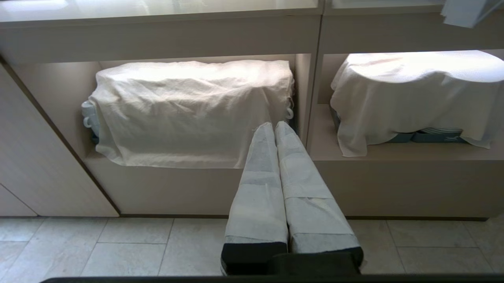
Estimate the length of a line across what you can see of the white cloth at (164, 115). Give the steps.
True size ≈ 67.5 cm
Opposite edges: (98, 117), (286, 113)
Size in pixels = √((286 − 98)² + (117 − 113)²) = 188 px
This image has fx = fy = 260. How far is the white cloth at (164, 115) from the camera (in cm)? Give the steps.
Distance from the camera = focal length × true size / size in pixels = 260 × 67.5 / 188 = 93.4 cm
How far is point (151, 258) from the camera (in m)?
1.08
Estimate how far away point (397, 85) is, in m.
0.80
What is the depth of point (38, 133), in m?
0.83
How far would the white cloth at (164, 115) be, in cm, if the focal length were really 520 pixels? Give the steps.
Distance from the camera = focal length × true size / size in pixels = 520 × 67.5 / 188 = 186.7 cm
